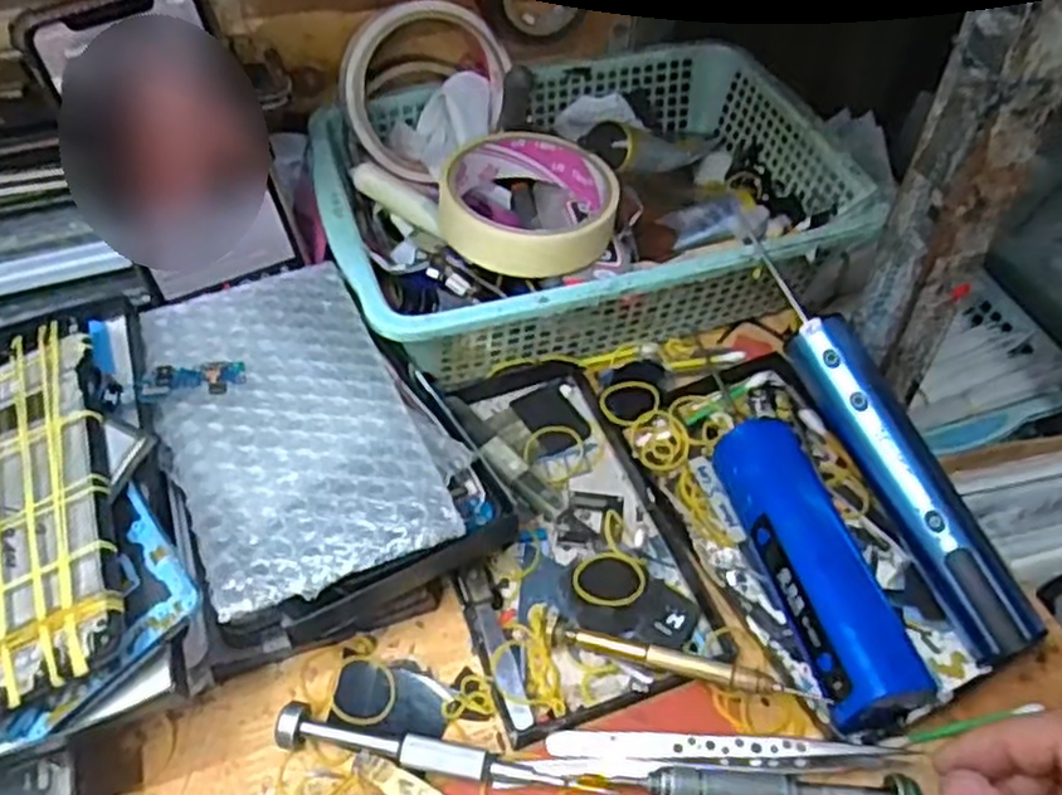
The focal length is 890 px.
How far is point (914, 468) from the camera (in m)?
0.37
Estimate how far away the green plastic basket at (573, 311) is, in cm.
49.5
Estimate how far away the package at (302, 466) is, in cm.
36.8
